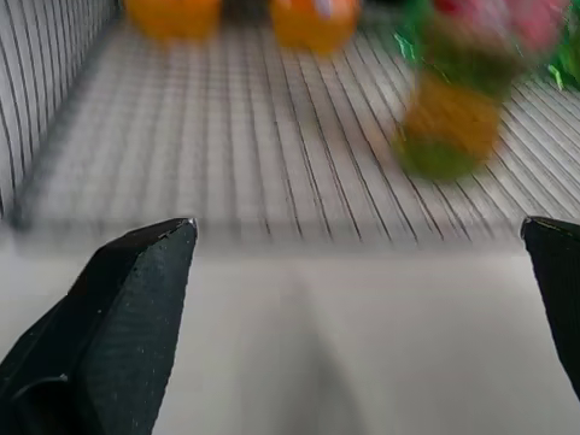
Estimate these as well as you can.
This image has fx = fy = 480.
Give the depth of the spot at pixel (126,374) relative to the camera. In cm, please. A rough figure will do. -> 7 centimetres
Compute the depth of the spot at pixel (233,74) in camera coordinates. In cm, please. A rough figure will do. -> 29 centimetres
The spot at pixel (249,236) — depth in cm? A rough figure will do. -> 18 centimetres
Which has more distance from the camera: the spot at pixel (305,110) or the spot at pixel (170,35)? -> The spot at pixel (170,35)
